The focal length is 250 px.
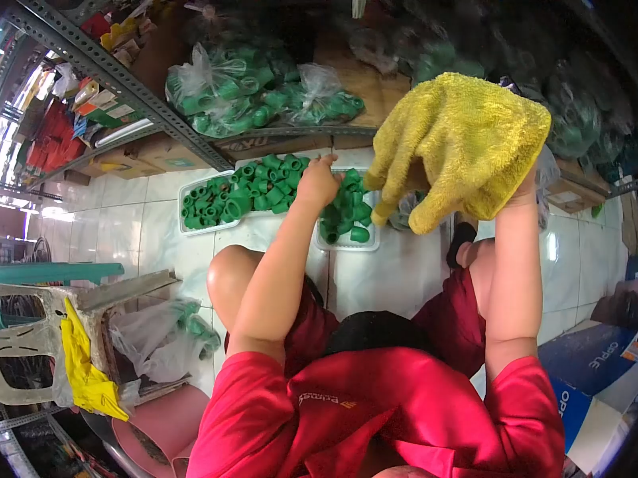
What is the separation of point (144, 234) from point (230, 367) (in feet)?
3.146

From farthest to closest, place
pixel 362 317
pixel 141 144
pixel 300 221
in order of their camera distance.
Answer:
pixel 141 144 > pixel 362 317 > pixel 300 221

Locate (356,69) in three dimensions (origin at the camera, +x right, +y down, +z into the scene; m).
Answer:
(0.112, -0.476, 0.567)

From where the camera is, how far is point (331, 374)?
0.310 metres

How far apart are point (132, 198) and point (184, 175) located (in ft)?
1.069

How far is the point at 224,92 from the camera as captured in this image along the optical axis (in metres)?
0.422

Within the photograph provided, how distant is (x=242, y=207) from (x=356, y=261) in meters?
0.403

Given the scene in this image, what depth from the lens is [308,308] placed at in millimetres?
404

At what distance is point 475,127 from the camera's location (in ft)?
0.553

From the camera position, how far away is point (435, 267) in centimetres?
74.0

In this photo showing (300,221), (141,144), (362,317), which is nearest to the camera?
(300,221)

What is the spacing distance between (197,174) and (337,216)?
22.76 inches

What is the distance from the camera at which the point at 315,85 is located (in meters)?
0.458

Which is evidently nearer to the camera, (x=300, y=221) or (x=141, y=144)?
(x=300, y=221)

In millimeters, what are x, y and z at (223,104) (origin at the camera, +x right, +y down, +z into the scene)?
(-205, -297, 452)

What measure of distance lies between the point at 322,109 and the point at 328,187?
0.783ft

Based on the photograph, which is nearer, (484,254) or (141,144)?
(484,254)

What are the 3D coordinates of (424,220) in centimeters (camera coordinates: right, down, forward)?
(13.8, -2.4, 30.1)

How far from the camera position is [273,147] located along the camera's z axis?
2.346 ft

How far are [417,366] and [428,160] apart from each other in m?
0.243

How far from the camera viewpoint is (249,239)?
32.36 inches

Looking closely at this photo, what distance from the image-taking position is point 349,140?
75.0 centimetres
